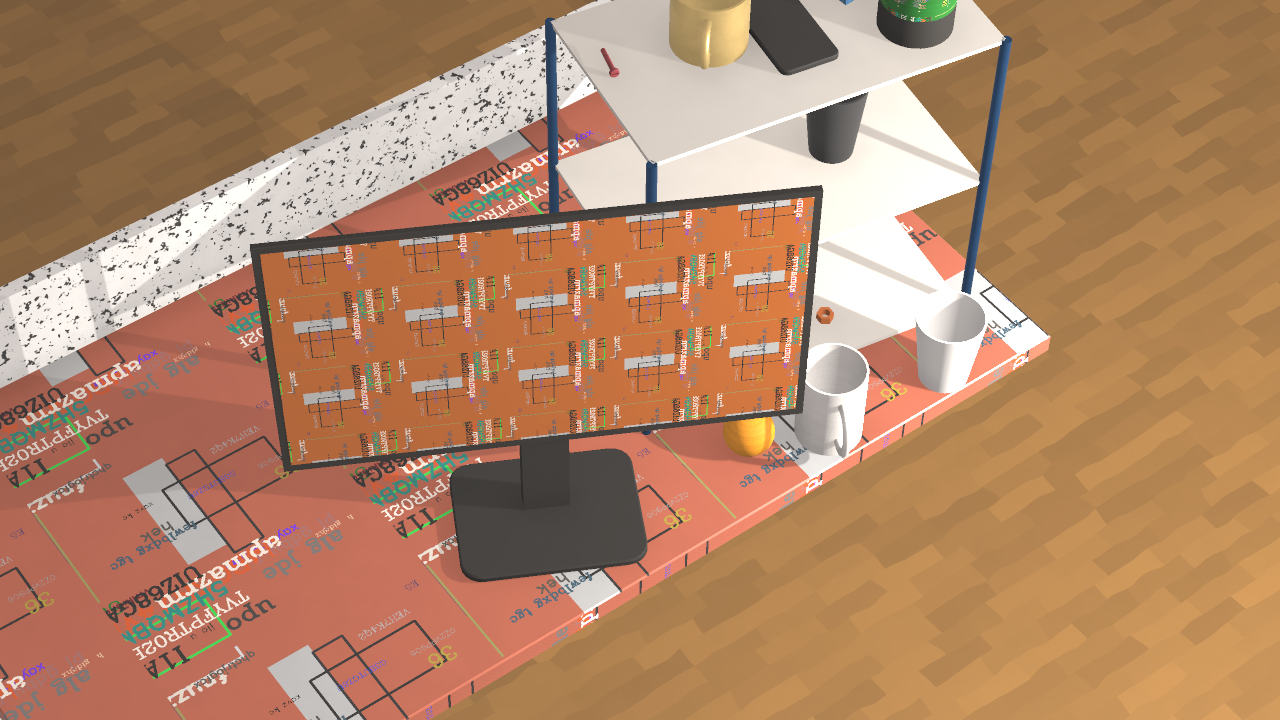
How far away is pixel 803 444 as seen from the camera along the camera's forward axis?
3.111 m

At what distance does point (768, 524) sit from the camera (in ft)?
13.644

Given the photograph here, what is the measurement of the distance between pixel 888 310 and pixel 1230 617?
43.80 inches

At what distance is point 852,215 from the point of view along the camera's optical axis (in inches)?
119.85

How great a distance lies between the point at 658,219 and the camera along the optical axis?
2675mm

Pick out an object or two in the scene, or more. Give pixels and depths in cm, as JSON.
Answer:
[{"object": "cup", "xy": [948, 338], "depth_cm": 318.6}]

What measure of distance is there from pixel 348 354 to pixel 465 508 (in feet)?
1.132

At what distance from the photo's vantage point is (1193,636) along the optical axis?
402.6 cm

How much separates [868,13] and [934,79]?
1.929 m

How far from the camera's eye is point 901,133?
10.285ft

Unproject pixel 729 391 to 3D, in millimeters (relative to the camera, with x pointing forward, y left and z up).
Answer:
(2908, -101, -36)

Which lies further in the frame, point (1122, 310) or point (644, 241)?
point (1122, 310)

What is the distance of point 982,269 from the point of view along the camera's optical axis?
4.527 meters

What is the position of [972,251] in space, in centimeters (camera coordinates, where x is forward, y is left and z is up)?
(317.2, -41.0, 13.4)

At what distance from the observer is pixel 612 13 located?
9.625ft

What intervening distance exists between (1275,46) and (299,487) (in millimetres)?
2567

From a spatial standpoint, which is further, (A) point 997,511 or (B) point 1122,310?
(B) point 1122,310
